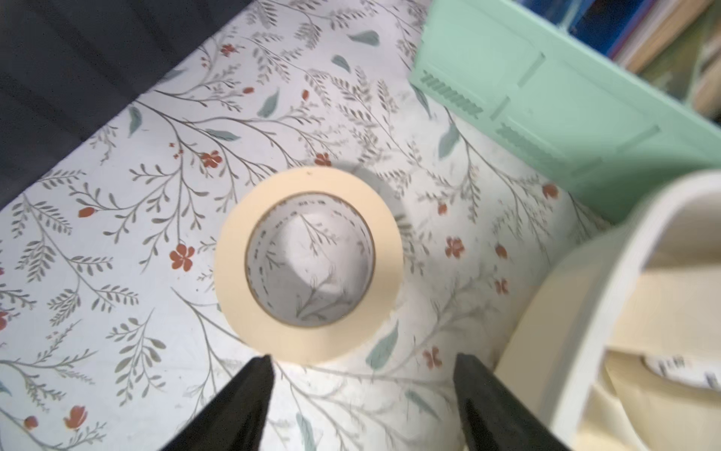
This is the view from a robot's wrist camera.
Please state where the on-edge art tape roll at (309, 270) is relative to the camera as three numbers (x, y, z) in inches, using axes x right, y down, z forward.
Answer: [-1.5, 1.3, 7.5]
